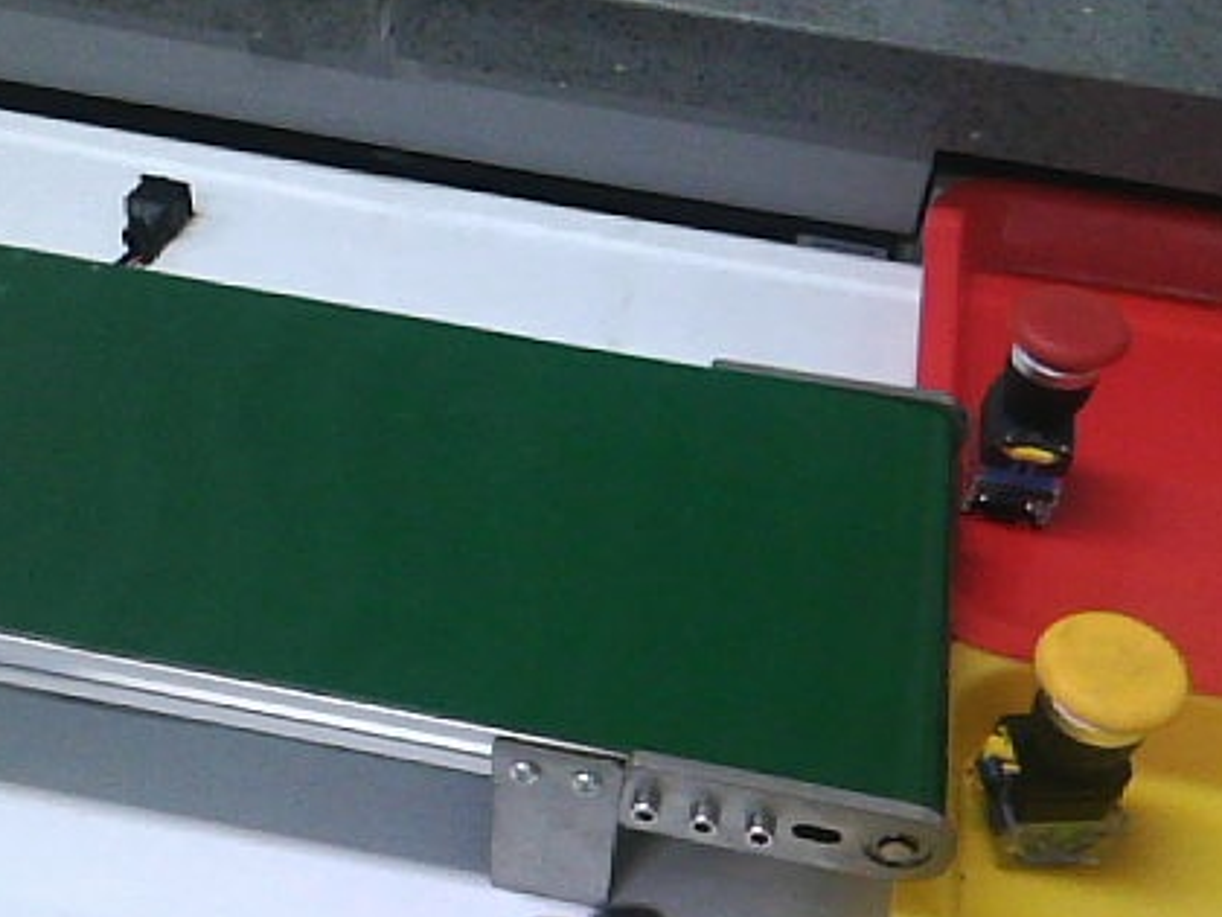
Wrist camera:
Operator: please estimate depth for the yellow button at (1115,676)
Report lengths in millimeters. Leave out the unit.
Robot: 361
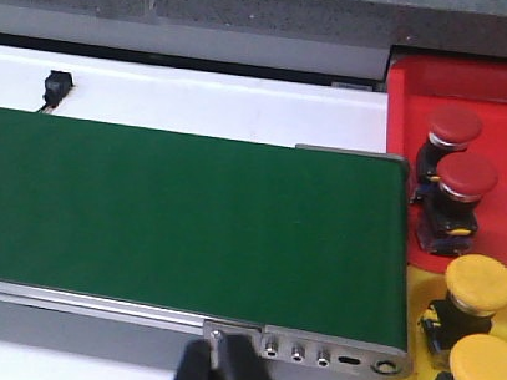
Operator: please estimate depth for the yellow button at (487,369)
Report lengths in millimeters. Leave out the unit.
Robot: 309
